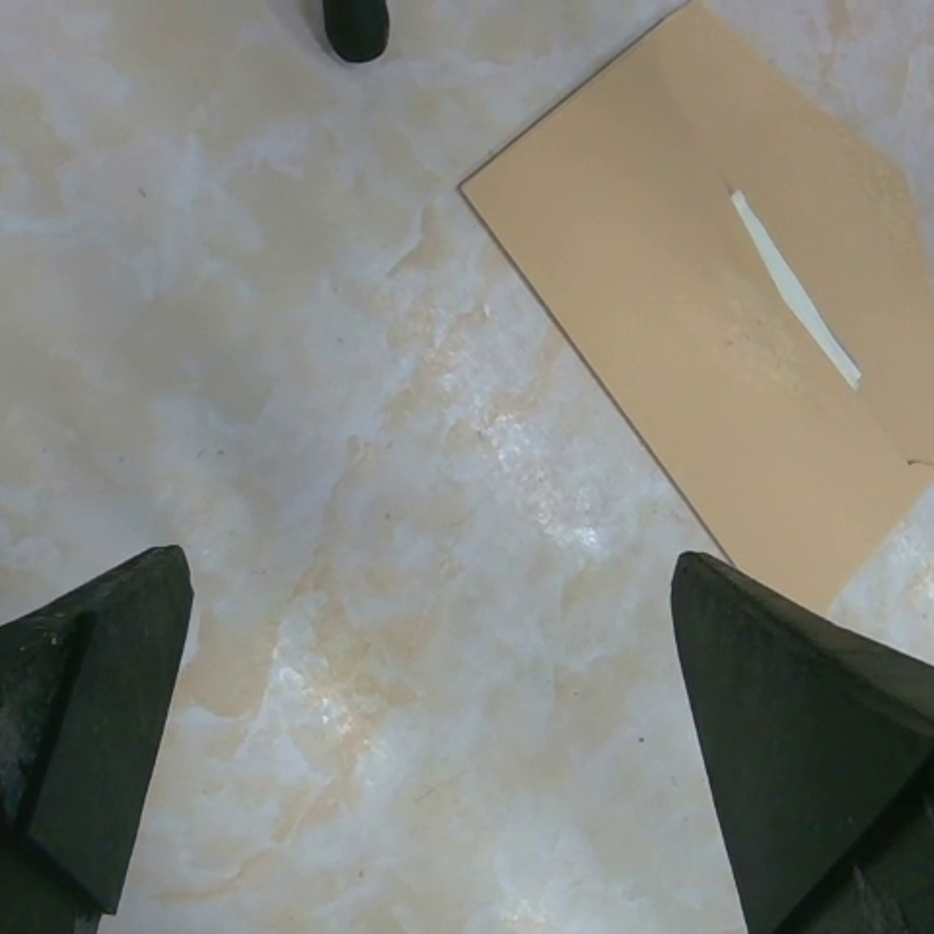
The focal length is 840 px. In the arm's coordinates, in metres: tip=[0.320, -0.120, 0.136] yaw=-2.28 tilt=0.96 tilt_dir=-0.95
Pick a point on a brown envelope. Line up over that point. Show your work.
Brown envelope: at (802, 458)
Going straight down, the gripper lands at: (298, 547)
Error right in the picture ≈ 0.203 m
Error up in the picture ≈ 0.033 m
Picture right, in the arm's axes = (cos(yaw), sin(yaw)) = (cos(-2.28), sin(-2.28)) = (-0.651, -0.759)
Picture up, in the arm's axes = (-sin(yaw), cos(yaw)) = (0.759, -0.651)
Move = error right × picture right + error up × picture up = 0.203 × (-0.651, -0.759) + 0.033 × (0.759, -0.651) = (-0.107, -0.176) m
Target = tip + move = (0.320, -0.120) + (-0.107, -0.176) = (0.213, -0.296) m
Distance to move = √((-0.107)² + (-0.176)²) = 0.206 m
Already lined up (within 0.02 m)? 0.206 ≥ 0.02, so no
